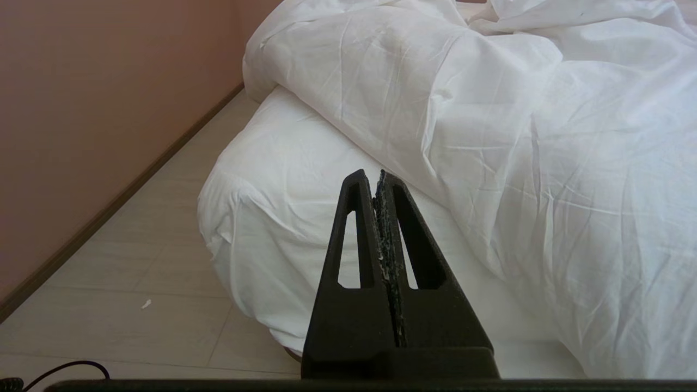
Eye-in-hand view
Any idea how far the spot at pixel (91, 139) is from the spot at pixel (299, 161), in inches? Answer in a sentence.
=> The Euclidean distance from the spot at pixel (91, 139) to the spot at pixel (299, 161) measures 43 inches.
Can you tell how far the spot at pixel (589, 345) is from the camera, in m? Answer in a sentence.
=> The spot at pixel (589, 345) appears at a camera distance of 0.33 metres.
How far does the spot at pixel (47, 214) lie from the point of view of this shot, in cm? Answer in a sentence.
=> The z-distance from the camera to the spot at pixel (47, 214) is 102 centimetres.
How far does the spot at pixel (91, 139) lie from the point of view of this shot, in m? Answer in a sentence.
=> Along the camera's viewing axis, the spot at pixel (91, 139) is 1.17 metres out.
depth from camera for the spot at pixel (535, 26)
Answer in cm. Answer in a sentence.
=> In camera coordinates, the spot at pixel (535, 26) has a depth of 49 centimetres.
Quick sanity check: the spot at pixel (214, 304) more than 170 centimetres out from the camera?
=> no
